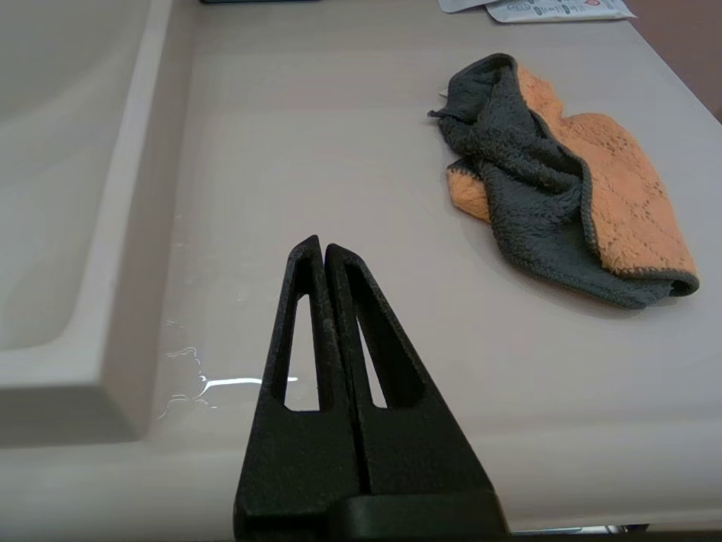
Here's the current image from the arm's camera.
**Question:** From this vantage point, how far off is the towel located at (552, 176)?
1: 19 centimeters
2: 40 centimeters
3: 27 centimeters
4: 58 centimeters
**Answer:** 3

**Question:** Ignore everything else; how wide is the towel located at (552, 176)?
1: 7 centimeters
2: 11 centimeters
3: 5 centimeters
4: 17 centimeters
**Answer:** 4

